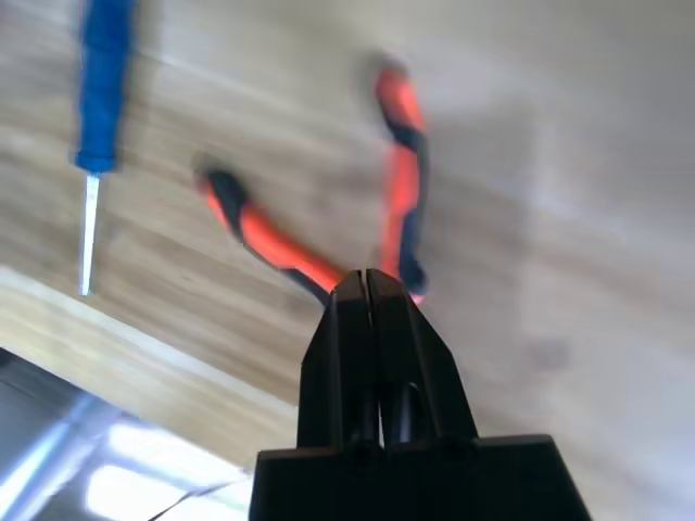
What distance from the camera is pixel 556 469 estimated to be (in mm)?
62

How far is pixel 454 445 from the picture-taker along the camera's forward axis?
0.223 ft

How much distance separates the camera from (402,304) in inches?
4.33

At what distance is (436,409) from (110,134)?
7.93 inches

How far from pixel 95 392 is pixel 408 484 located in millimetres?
237

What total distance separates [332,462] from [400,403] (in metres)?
0.03

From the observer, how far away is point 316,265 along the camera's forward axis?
189mm

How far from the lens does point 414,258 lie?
17.9cm

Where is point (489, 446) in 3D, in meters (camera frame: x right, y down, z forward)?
(0.023, 0.029, 0.067)

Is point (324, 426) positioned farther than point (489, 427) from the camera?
No

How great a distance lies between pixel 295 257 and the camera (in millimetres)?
191

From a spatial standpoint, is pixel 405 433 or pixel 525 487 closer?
pixel 525 487

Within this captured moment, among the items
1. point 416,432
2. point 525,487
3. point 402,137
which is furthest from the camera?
point 402,137

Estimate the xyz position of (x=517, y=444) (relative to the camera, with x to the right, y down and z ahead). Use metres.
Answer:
(0.028, 0.029, 0.067)

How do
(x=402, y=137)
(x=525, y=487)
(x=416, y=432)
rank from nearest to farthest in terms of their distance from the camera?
(x=525, y=487)
(x=416, y=432)
(x=402, y=137)

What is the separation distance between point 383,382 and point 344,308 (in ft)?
0.08

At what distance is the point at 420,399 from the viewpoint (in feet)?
0.27

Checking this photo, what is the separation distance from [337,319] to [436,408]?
35mm

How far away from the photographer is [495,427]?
189 millimetres

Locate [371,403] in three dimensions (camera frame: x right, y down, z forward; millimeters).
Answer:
(6, 28, 85)

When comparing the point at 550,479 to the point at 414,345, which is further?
the point at 414,345

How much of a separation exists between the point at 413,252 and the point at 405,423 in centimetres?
10.0

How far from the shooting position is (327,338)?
10.2cm
